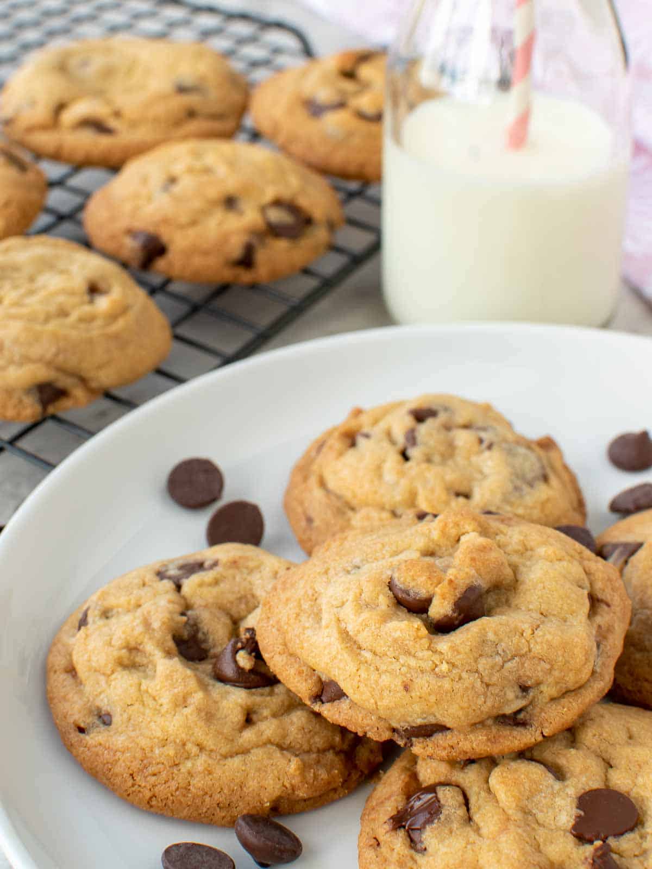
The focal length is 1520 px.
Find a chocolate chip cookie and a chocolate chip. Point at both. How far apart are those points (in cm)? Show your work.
Chocolate chip cookie: at (449, 634), depth ≈ 31.1 cm
Chocolate chip: at (603, 815), depth ≈ 29.9 cm
Difference across the image ≈ 4.5 cm
Depth difference = 31.1 − 29.9 = 1.2 cm
Total distance = √(difference across the image² + depth difference²) = √(4.5² + 1.2²) = 4.7 cm
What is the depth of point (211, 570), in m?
0.360
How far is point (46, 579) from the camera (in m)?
0.375
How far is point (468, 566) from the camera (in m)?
0.317
